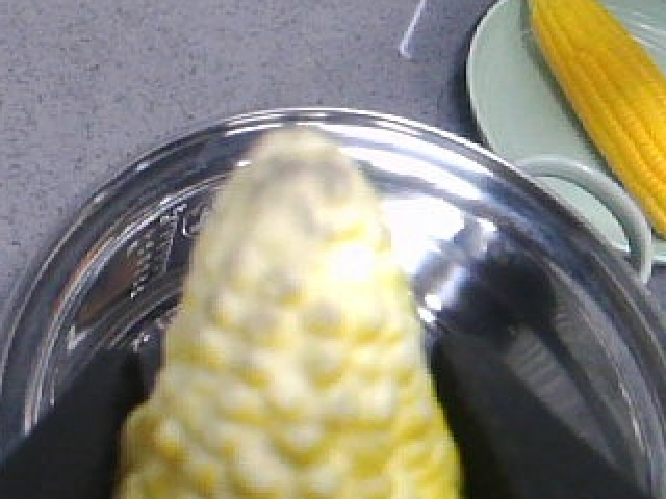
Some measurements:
nearer the camera? the point at [302, 23] or the point at [86, 454]
Format: JSON
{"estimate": "point at [86, 454]"}
Say whether the point at [13, 391] is located less than 0.2 m from the camera that shot this. Format: JSON
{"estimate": false}
delta depth the point at [431, 198] vs the point at [354, 437]? [m] Format: JSON
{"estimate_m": 0.306}
Need depth of the point at [317, 427] from the camera. [m] Format: JSON
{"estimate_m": 0.093}
Tell me how far it is between the point at [317, 427] and the point at [13, 391]. [m] Format: JSON
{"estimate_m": 0.231}
For this image, determine the depth of the point at [513, 466]. [m] Format: JSON
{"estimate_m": 0.093}
Estimate the real-world distance between the point at [354, 437] and the point at [431, 198]. [m] Format: JSON
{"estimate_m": 0.310}
